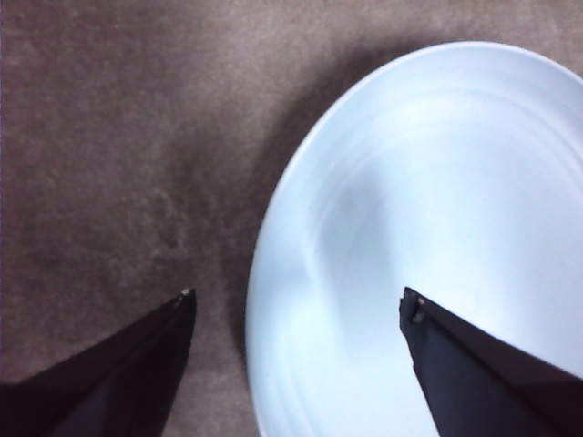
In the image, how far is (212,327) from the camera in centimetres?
14.3

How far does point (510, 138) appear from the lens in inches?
7.15

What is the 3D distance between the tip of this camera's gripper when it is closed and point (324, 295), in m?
0.023

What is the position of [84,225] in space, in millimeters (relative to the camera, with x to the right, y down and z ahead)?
(-68, 2, 133)

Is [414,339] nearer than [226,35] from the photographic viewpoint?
Yes

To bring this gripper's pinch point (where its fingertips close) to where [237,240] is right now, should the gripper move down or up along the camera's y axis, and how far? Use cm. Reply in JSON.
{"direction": "up", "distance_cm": 1.9}

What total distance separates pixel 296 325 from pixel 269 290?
0.055ft

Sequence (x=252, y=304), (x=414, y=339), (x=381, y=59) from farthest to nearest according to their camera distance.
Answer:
(x=381, y=59), (x=252, y=304), (x=414, y=339)

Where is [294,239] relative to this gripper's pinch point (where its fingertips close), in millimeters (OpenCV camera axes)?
(-1, -19, 16)

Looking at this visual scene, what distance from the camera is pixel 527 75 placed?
0.552ft

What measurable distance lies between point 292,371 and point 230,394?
0.90 inches

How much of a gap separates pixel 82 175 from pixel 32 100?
27mm

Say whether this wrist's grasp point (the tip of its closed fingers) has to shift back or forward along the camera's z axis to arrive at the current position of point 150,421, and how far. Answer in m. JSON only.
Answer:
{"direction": "back", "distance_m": 0.032}

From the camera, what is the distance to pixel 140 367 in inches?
3.73

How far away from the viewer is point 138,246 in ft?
0.451

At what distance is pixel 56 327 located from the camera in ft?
0.420

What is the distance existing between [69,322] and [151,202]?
0.045 m

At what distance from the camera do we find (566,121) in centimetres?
17.8

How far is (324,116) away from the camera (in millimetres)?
137

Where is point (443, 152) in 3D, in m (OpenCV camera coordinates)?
(0.060, -0.028, 0.173)

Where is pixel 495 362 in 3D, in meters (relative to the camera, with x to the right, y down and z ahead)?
(0.040, 0.030, 0.086)

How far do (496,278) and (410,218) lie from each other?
5.0 centimetres

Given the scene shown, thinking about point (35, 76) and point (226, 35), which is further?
point (226, 35)

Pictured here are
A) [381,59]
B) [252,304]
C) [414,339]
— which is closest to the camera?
[414,339]

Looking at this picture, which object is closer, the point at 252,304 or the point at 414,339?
the point at 414,339

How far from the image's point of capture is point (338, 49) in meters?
0.167
